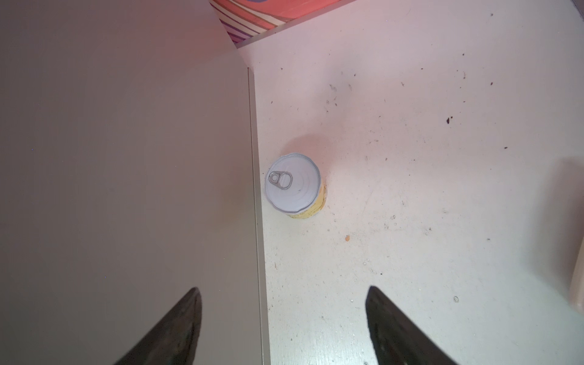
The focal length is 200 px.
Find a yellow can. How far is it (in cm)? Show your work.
Location: (295, 184)
Edges: (267, 198), (320, 175)
Span in pixels = √((320 − 267)² + (198 − 175)²) = 58 px
Physical span ≈ 7.3 cm
Distance from the camera = focal length × physical span / span in pixels = 200 × 7.3 / 58 = 25.2 cm
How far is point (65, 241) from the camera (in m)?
0.10
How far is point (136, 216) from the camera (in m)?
0.14
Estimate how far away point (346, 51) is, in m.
0.35
